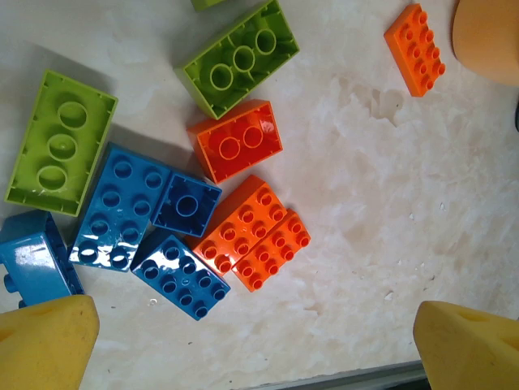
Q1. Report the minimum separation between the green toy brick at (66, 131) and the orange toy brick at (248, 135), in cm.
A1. roughly 4 centimetres

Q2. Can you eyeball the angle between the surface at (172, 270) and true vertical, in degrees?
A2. roughly 89 deg

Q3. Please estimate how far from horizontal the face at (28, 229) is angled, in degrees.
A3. roughly 88 deg

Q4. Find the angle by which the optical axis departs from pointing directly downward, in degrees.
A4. roughly 35 deg

